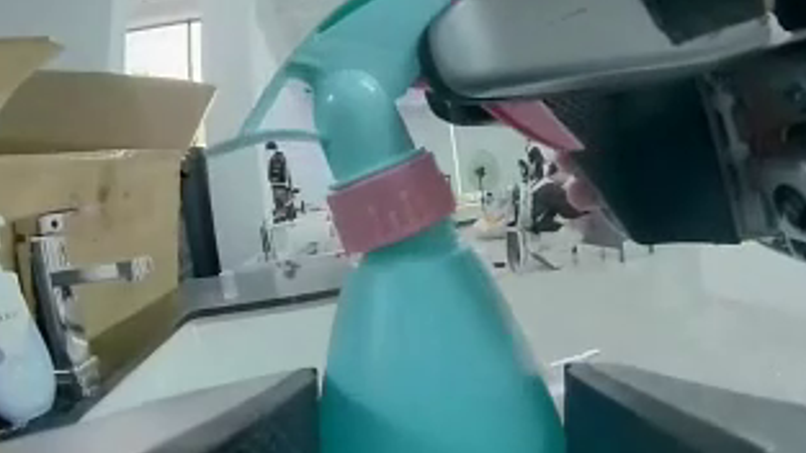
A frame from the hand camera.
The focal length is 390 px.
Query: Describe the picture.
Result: A teal spray bottle with a pink collar stands close to the camera between dark gripper fingers, with an open box on the left and a bright white room behind.
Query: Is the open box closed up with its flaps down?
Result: No, its flaps are sticking up.
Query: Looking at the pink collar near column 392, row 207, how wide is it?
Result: Approximately 19 mm.
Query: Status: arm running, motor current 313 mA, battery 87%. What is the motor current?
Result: The motor current is 313 mA.
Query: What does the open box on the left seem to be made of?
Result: It seems to be made of cardboard.
